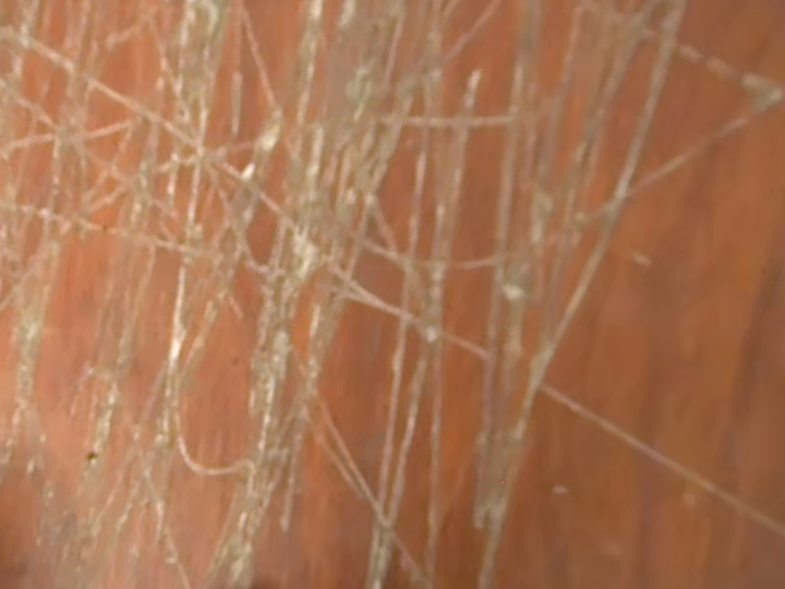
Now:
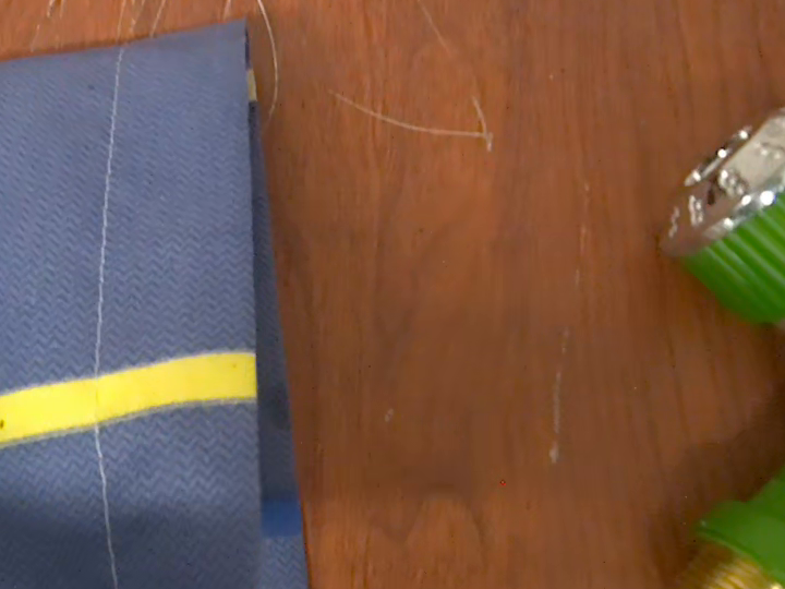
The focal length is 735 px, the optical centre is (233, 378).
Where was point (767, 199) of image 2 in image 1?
out of view
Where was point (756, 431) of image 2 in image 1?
out of view
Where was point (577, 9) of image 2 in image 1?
out of view
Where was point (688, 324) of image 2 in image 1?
out of view
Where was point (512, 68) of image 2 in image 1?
out of view
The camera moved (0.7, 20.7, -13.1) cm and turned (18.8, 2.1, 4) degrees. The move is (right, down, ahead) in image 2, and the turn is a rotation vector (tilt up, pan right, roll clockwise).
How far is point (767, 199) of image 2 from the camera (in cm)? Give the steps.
Same point in image 1: out of view, so can't triangulate
Estimated depth ≈ 14.4 cm
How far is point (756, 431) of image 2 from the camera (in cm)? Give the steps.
Same point in image 1: out of view, so can't triangulate
Estimated depth ≈ 16.7 cm
